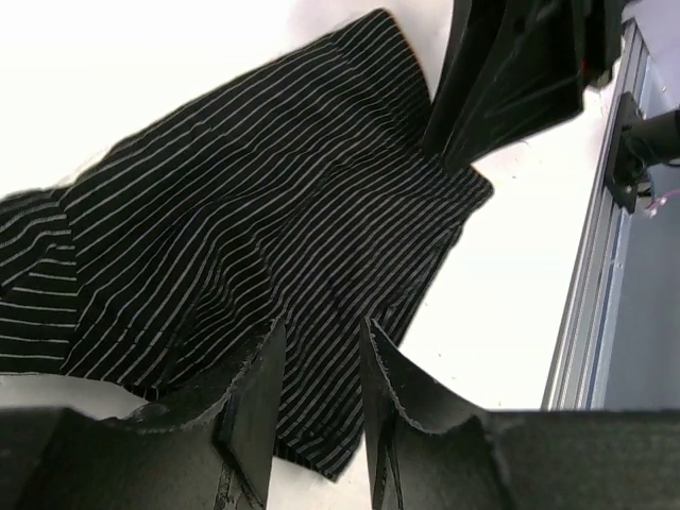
lens-to-striped cloth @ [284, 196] distance:
0.209 m.
the striped cloth horizontal side vs hand:
Left.
